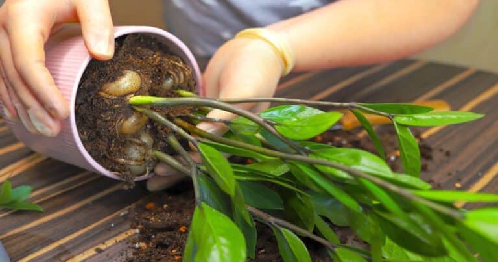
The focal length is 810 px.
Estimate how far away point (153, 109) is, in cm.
83.6
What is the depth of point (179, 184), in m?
0.91
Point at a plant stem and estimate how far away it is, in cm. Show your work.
Pixel: (320, 162)
Edge pixels: (174, 121), (462, 214)
Size in pixels = sqrt((462 - 174)^2 + (214 - 121)^2) = 303 px
Physical size: about 24.3 cm
Distance = focal length * physical size / size in pixels = 810 * 24.3 / 303 = 65.0 cm
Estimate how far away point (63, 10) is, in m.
0.84
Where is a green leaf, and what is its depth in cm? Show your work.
Pixel: (437, 118)
Edge pixels: (395, 120), (484, 116)
Size in pixels = sqrt((484 - 395)^2 + (120 - 116)^2) = 89 px
Physical size: about 8.0 cm
Distance = focal length * physical size / size in pixels = 810 * 8.0 / 89 = 72.8 cm
